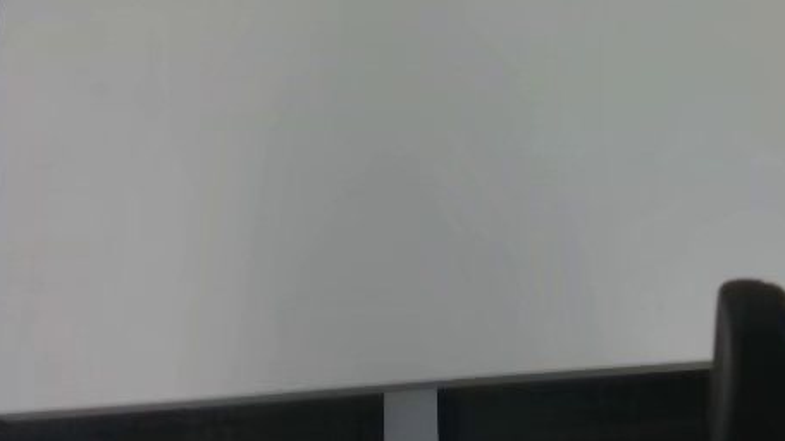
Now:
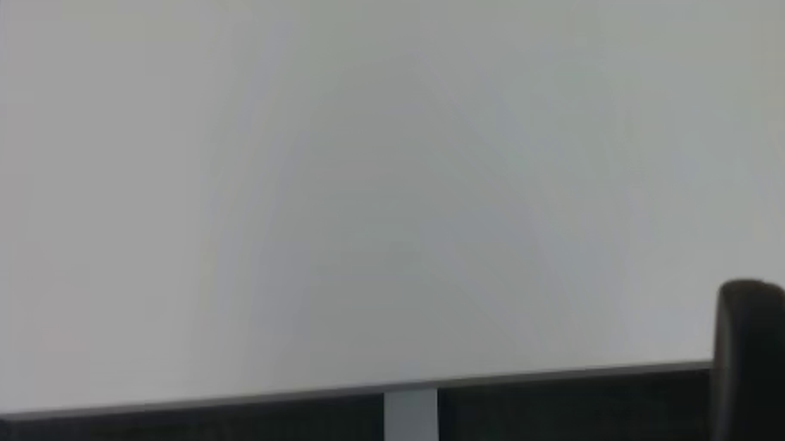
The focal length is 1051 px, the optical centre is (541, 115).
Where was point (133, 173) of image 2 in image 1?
[132, 172]
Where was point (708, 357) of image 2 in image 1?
[708, 357]
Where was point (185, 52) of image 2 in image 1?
[184, 51]
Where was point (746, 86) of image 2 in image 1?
[746, 87]
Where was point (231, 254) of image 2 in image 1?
[230, 253]
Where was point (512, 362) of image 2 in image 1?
[511, 363]
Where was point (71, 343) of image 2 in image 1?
[70, 343]
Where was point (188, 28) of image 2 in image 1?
[188, 27]
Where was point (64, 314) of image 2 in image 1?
[63, 314]
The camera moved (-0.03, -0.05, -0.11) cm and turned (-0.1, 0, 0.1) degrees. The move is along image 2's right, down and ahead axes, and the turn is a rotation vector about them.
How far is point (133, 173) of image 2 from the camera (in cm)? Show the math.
In image 1: (132, 172)
Lens distortion: small
Without the rotation = (132, 172) rotated by (0.1, 0, -0.1) degrees = (132, 171)
Disparity in y = 171 - 173 = -2 px, too small to triangulate
Depth ≈ 50.8 cm
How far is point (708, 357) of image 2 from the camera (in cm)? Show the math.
In image 1: (708, 357)
Lens distortion: small
Without the rotation = (708, 357) rotated by (0.1, 0, -0.1) degrees = (708, 355)
Disparity in y = 355 - 357 = -2 px, too small to triangulate
Depth ≈ 46.7 cm
